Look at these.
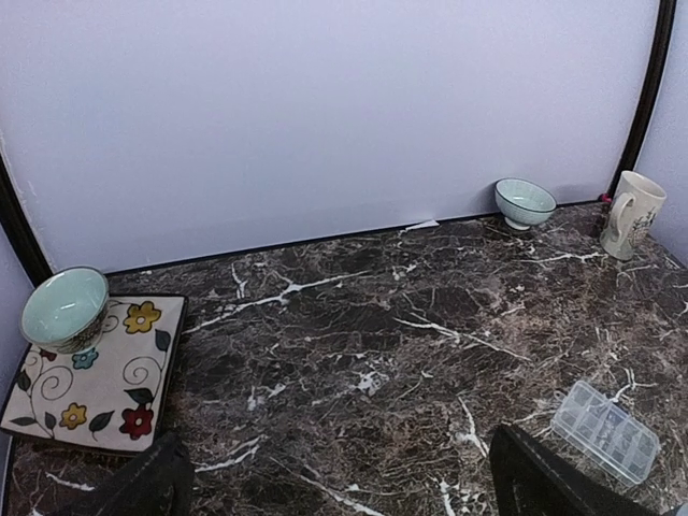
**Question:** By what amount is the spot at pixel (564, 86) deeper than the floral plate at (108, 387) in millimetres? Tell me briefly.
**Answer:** Depth difference is 201 millimetres.

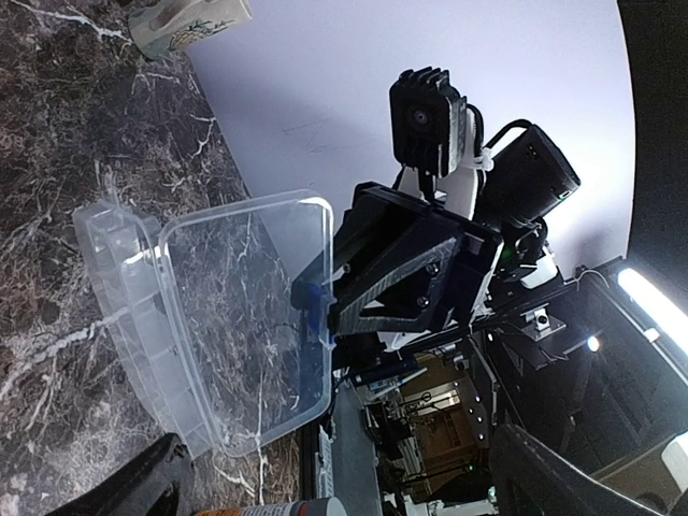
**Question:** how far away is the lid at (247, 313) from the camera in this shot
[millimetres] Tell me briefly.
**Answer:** Its depth is about 137 millimetres.

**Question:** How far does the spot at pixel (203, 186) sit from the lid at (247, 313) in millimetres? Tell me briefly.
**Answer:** Just about 366 millimetres.

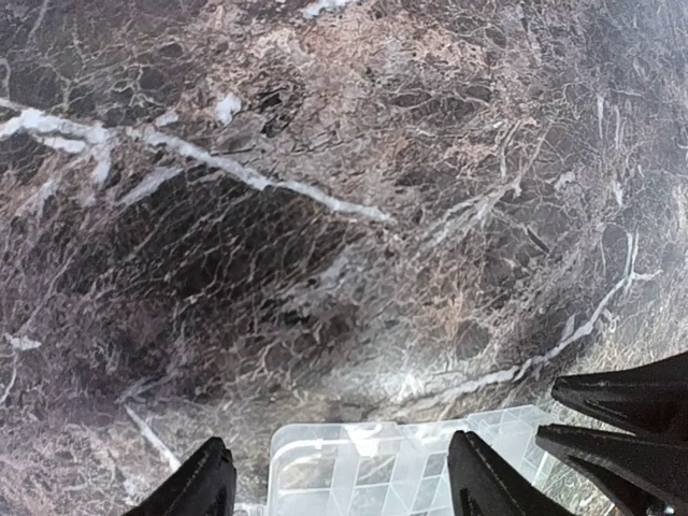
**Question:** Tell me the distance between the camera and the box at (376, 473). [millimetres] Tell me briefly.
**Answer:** Around 127 millimetres.

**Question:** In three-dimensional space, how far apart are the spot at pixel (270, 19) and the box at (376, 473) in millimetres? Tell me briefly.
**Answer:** Close to 166 millimetres.

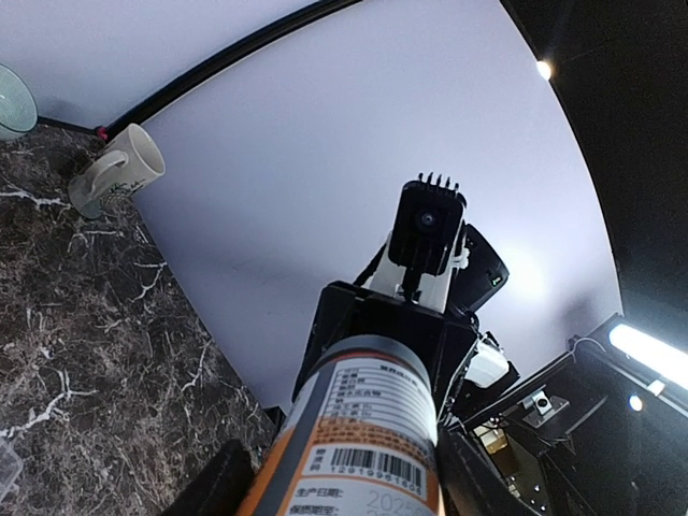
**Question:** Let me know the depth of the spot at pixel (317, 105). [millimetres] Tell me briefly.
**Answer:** About 713 millimetres.

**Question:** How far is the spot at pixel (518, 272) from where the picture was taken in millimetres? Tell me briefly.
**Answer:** It's roughly 779 millimetres from the lens.

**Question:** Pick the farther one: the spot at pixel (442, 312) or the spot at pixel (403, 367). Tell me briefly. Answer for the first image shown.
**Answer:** The spot at pixel (442, 312) is further away.

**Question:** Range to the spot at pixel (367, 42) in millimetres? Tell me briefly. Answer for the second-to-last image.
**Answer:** I'd estimate 108 millimetres.

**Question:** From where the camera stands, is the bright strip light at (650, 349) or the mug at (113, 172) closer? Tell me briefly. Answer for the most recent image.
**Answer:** The mug is the nearer one.

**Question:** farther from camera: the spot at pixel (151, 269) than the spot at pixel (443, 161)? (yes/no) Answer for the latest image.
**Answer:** no

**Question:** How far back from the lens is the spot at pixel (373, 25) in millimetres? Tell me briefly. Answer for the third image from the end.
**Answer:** Roughly 596 millimetres from the viewpoint.

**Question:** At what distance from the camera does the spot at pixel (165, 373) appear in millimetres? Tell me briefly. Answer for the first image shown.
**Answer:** 336 millimetres.

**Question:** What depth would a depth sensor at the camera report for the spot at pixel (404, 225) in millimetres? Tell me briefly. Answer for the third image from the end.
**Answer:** It's about 206 millimetres away.

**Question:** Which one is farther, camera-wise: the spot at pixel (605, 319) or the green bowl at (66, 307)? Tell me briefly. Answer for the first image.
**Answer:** The spot at pixel (605, 319) is farther.

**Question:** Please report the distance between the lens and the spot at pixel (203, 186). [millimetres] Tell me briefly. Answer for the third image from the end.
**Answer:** I'd estimate 456 millimetres.

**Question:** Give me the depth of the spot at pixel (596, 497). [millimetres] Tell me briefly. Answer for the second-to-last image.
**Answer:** Depth: 189 millimetres.

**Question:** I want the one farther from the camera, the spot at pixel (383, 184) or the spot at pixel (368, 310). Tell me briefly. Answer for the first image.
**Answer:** The spot at pixel (383, 184) is further.

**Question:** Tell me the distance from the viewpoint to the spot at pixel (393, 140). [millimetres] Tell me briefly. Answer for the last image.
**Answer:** Estimated at 727 millimetres.

